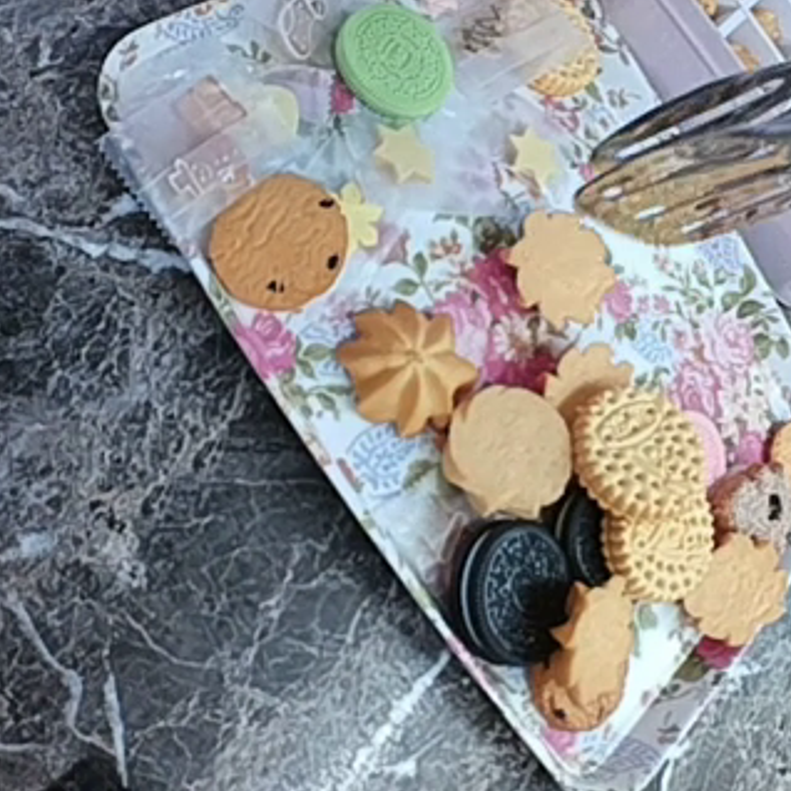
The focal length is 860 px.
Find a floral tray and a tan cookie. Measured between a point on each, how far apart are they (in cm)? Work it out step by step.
Floral tray: pixel (690, 314), depth ≈ 34.6 cm
Tan cookie: pixel (277, 247), depth ≈ 24.3 cm
Offset across the image ≈ 14.7 cm
Depth offset = 34.6 - 24.3 = 10.3 cm
Straight-line distance = √(offset across the image² + depth offset²) = √(14.7² + 10.3²) = 17.9 cm
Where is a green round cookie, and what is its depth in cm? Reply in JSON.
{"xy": [391, 60], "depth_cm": 28.0}
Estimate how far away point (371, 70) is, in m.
0.274
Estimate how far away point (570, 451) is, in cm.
26.7
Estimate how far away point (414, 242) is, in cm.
27.8
